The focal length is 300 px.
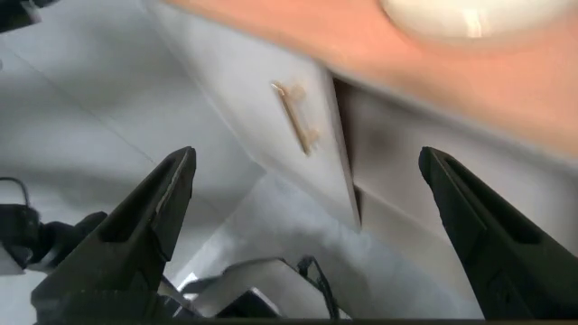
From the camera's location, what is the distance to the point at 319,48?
9.55 inches

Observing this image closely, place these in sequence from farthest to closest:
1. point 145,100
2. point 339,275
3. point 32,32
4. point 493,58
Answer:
point 339,275 > point 145,100 > point 32,32 > point 493,58

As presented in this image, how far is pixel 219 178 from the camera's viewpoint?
35.99 inches

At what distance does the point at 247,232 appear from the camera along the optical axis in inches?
40.66

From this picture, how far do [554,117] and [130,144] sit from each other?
2.291 ft

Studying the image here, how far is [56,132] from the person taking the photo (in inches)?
21.28

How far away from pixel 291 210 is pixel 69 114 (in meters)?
0.68

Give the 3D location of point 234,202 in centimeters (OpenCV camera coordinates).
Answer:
(-19.1, 14.4, 102.9)

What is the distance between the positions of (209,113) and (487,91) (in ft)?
2.18

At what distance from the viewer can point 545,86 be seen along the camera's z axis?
0.17 metres

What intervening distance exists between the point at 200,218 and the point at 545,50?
924 millimetres

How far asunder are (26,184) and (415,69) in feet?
2.25

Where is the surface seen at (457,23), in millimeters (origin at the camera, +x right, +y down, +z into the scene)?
(119, -98, 210)

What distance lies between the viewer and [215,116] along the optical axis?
2.560 feet

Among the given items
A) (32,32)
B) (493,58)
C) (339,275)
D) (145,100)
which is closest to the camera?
(493,58)

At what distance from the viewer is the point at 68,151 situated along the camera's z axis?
571 millimetres

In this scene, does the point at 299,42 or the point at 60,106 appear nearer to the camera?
the point at 299,42

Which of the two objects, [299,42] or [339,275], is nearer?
[299,42]

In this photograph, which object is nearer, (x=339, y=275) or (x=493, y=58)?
(x=493, y=58)

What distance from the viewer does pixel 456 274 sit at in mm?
686

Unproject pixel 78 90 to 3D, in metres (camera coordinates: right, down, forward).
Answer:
(-0.380, -0.127, 0.529)

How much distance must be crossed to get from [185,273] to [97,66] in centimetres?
75.9

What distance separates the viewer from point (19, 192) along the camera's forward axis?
554mm
